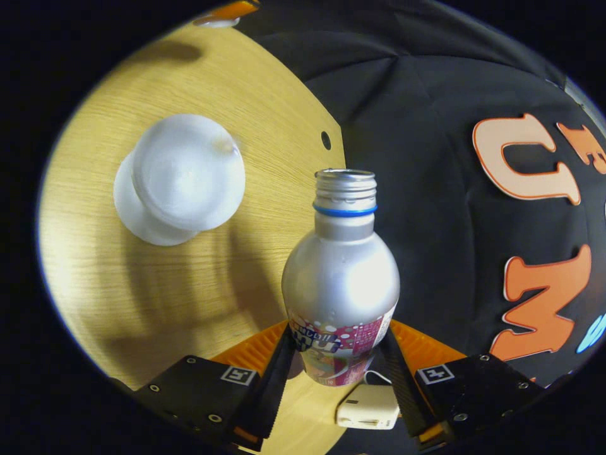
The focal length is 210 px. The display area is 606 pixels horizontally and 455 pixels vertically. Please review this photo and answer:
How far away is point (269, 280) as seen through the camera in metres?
0.23

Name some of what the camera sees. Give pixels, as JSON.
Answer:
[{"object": "small white box", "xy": [367, 406]}, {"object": "teacup", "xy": [188, 171]}]

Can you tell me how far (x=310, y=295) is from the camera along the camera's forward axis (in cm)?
8.2

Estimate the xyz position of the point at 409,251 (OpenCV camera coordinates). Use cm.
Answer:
(21.6, 5.5, 36.7)

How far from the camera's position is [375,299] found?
0.08m

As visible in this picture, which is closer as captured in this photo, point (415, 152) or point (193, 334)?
point (193, 334)

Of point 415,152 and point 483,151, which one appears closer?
point 483,151

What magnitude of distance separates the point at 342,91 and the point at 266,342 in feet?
2.06

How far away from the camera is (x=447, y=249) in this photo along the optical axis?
31.0 cm

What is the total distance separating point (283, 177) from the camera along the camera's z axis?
0.29 m

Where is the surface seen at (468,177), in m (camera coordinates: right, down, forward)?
(0.317, -0.116, 0.287)

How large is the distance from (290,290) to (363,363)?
0.273 ft

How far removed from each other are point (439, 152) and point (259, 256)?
0.42 metres

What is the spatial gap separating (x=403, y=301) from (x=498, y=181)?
0.35m

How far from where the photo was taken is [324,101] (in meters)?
0.49

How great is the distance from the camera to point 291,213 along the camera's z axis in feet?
0.93

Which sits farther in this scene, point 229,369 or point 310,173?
point 310,173

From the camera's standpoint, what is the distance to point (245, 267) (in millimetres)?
206
